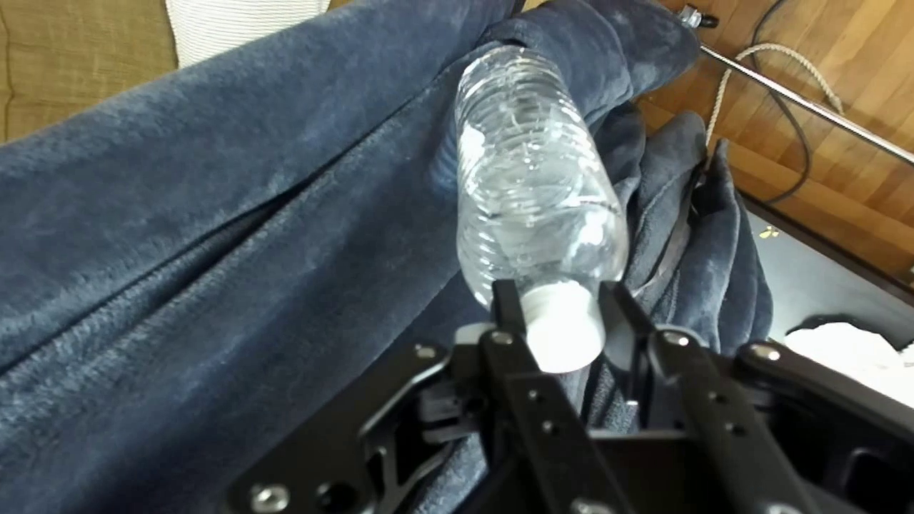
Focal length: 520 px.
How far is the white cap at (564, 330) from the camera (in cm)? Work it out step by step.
True size ≈ 2.7 cm
Edges: (552, 283), (574, 370)
Size in pixels = √((574 − 552)² + (370 − 283)²) = 90 px
Distance = focal length × true size ÷ size in pixels = 520 × 2.7 ÷ 90 = 15.6 cm
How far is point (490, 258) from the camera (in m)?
0.181
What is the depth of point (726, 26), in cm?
116.8
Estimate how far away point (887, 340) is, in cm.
90.0
